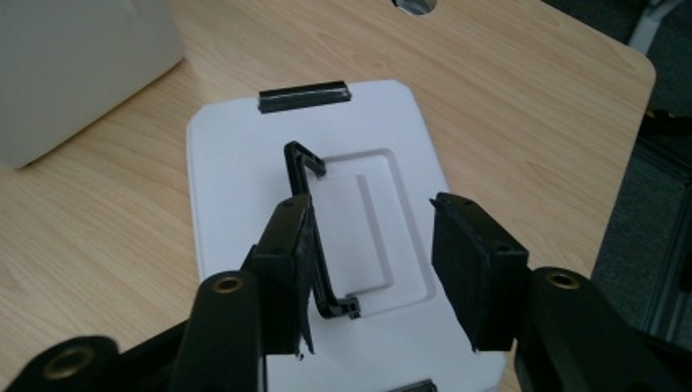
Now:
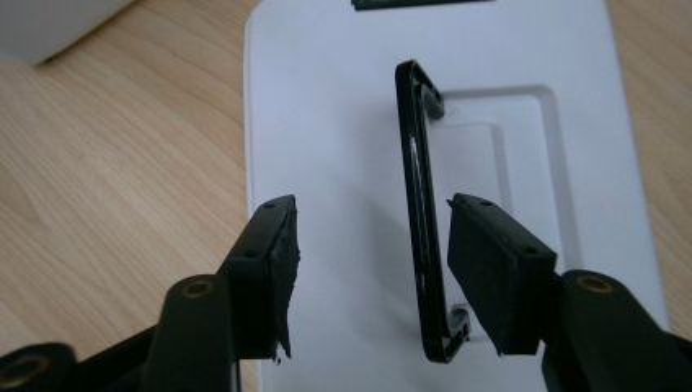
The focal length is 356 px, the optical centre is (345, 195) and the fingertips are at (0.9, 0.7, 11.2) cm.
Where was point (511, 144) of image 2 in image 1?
[376, 186]
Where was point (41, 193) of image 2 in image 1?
[21, 265]
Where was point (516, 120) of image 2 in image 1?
[373, 171]
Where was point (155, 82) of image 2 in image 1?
[118, 172]
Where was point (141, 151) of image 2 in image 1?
[107, 222]
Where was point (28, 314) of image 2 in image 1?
[7, 367]
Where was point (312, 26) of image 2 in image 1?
[234, 125]
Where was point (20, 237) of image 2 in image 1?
[1, 303]
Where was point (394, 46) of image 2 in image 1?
[287, 133]
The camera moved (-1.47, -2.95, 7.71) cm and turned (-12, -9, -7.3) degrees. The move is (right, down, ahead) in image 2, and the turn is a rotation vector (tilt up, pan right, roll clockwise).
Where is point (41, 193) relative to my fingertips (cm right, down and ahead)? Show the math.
In image 1: (21, 265)
Lens distortion: small
With the camera's turn undone = (21, 265) rotated by (12, 9, 7.3) degrees = (112, 153)
Parallax in x = 112 - 41 = 71 px
Pixels from centre = 112 - 345 = -233 px
Depth = (focal length × move right - pixels from centre × move ahead) / parallax = (356 × (-1.47) - (-233) × 7.71) / 71 = (-523.32 - (-1796.43)) / 71 = 1273.11 / 71 = 17.9 cm
Right of the camera = (x - centre x) × depth / focal length = (41 - 345) × 17.9 / 356 = -15.3 cm
Down from the camera = (y - centre y) × depth / focal length = (193 - 195) × 17.9 / 356 = -0.1 cm
From the fingertips = (right, down, depth) - fingertips = (-15.3, -0.1, 17.9) - (0.9, 0.7, 11.2) = (-16.2, -0.8, 6.7) cm
Between the fingers? no
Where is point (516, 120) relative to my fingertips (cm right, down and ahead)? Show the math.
In image 1: (373, 171)
Lens distortion: small
With the camera's turn undone = (373, 171) rotated by (12, 9, 7.3) degrees = (441, 100)
Parallax in x = 441 - 516 = -75 px
Pixels from centre = 441 - 345 = 96 px
Depth = (focal length × move right - pixels from centre × move ahead) / parallax = (356 × (-1.47) - 96 × 7.71) / (-75) = (-523.32 - 740.16) / (-75) = -1263.48 / (-75) = 16.8 cm
Right of the camera = (x - centre x) × depth / focal length = (516 - 345) × 16.8 / 356 = 8.1 cm
Down from the camera = (y - centre y) × depth / focal length = (120 - 195) × 16.8 / 356 = -3.5 cm
From the fingertips = (right, down, depth) - fingertips = (8.1, -3.5, 16.8) - (0.9, 0.7, 11.2) = (7.2, -4.2, 5.6) cm
Between the fingers? no
